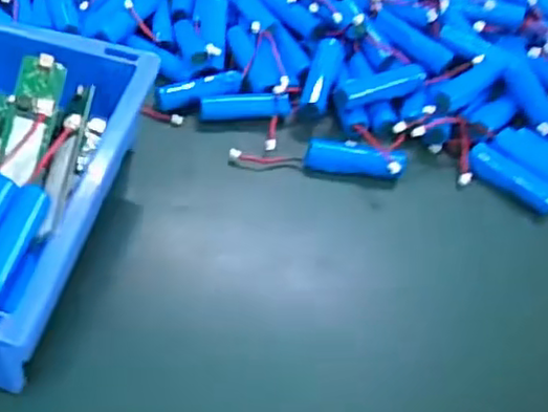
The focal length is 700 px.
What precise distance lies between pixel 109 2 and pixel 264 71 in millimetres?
137

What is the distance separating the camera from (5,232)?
343 mm

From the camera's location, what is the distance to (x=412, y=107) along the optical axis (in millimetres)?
546

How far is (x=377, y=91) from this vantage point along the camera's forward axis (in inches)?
21.45

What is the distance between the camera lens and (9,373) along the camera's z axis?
0.347 meters

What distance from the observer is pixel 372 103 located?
54.6cm

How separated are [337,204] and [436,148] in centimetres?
9.0

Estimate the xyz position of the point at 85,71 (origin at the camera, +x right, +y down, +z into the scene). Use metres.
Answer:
(-0.120, -0.085, 0.430)

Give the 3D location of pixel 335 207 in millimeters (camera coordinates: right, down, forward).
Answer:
(42, 1, 517)

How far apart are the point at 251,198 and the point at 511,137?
191 millimetres

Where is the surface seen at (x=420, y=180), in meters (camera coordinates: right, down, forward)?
(0.102, -0.018, 0.533)

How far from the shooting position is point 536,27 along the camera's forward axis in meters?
0.617

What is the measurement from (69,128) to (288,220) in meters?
0.183

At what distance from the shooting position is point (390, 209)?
52.8 cm

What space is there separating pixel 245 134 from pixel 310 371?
0.574 ft

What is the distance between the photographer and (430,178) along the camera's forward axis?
53.6 cm

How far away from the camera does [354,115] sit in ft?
1.758
